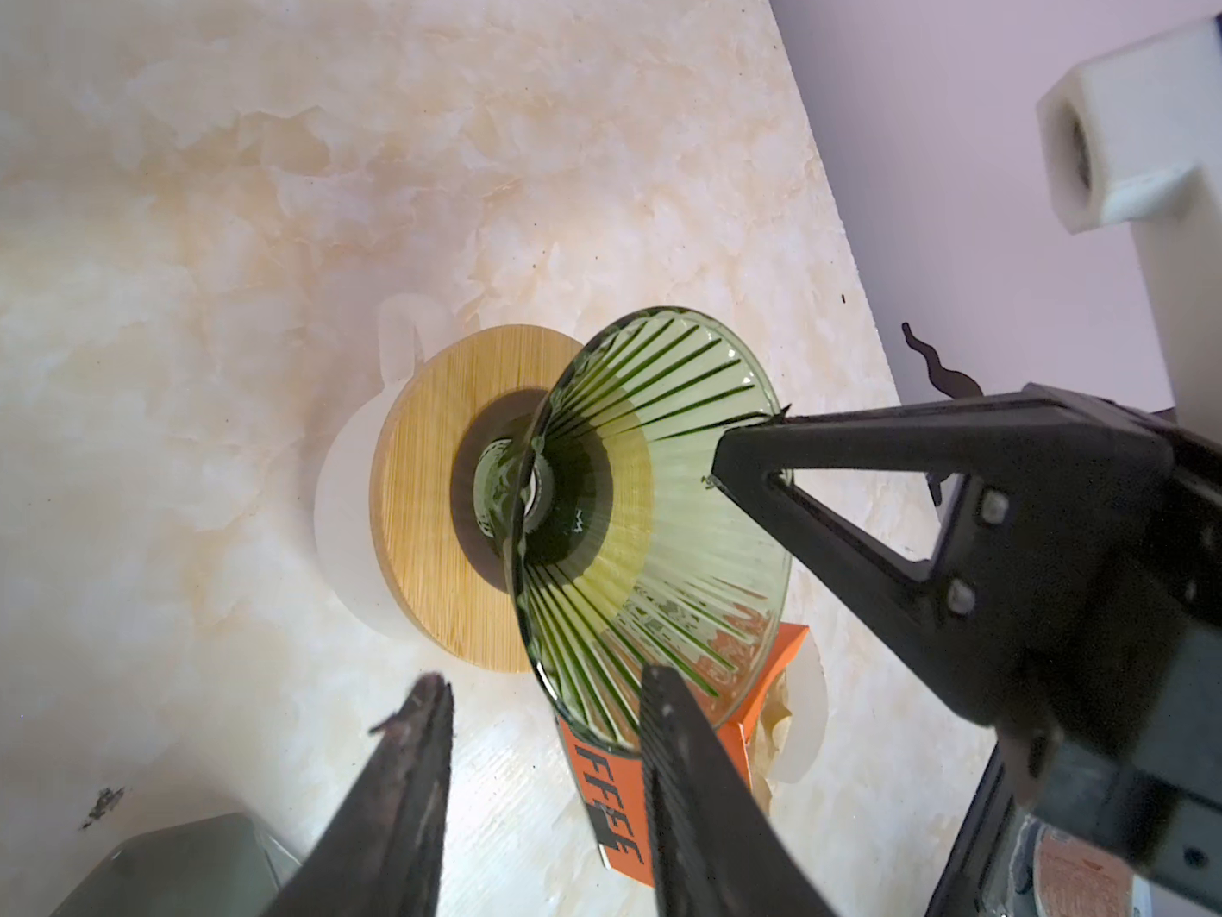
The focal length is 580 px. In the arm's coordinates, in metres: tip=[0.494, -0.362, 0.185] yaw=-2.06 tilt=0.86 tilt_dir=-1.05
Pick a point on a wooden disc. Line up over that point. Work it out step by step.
Wooden disc: at (508, 359)
Where the gripper would land: (318, 601)
Error right in the picture: about 0.031 m
Error up in the picture: about 0.076 m
Picture right, in the arm's axes = (cos(yaw), sin(yaw)) = (cos(-2.06), sin(-2.06)) = (-0.470, -0.883)
Picture up, in the arm's axes = (-sin(yaw), cos(yaw)) = (0.883, -0.470)
Move = error right * picture right + error up * picture up = 0.031 * (-0.470, -0.883) + 0.076 * (0.883, -0.470) = (0.053, -0.063) m
Goal = tip + move = (0.494, -0.362) + (0.053, -0.063) = (0.547, -0.425) m
Length of the move = sqrt(0.053^2 + (-0.063)^2) = 0.082 m
Lined up already (within 0.02 m)? 0.082 >= 0.02, so no
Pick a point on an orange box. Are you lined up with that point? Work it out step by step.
Orange box: at (605, 773)
Where the gripper would land: (318, 601)
Error right in the picture: about 0.128 m
Error up in the picture: about -0.077 m
Picture right, in the arm's axes = (cos(yaw), sin(yaw)) = (cos(-2.06), sin(-2.06)) = (-0.470, -0.883)
Picture up, in the arm's axes = (-sin(yaw), cos(yaw)) = (0.883, -0.470)
Move = error right * picture right + error up * picture up = 0.128 * (-0.470, -0.883) + (-0.077) * (0.883, -0.470) = (-0.128, -0.077) m
Goal = tip + move = (0.494, -0.362) + (-0.128, -0.077) = (0.366, -0.439) m
Length of the move = sqrt((-0.128)^2 + (-0.077)^2) = 0.149 m
Lined up (within 0.02 m)? 0.149 >= 0.02, so no
